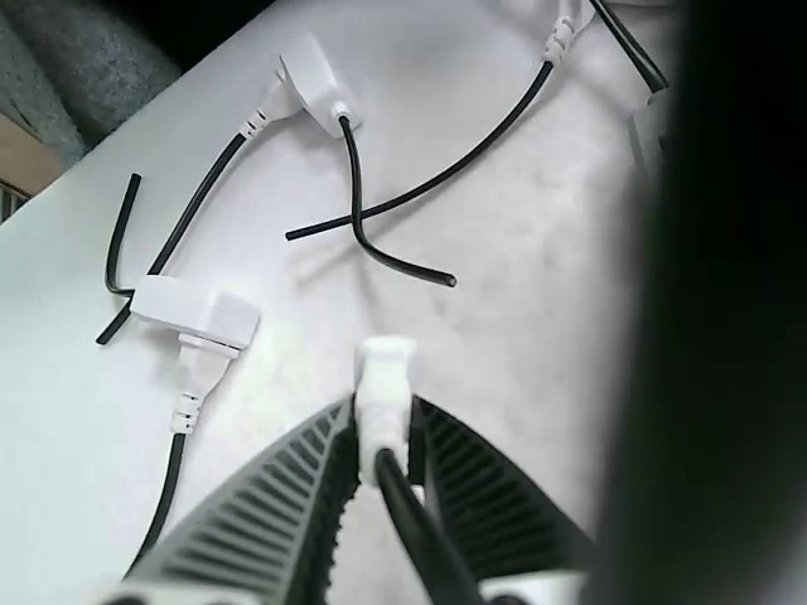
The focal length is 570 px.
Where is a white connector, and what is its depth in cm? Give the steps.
Position in the image: (385, 385)
Opposite edges: (354, 409), (409, 412)
Size in pixels = sqrt((409 - 354)^2 + (412 - 409)^2) = 55 px
Real size ≈ 1.2 cm
Depth = focal length * real size / size in pixels = 570 * 1.2 / 55 = 12.4 cm
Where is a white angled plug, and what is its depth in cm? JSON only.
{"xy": [309, 82], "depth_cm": 24.6}
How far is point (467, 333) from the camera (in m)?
0.198
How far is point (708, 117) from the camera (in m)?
0.190
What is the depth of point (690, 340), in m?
0.170
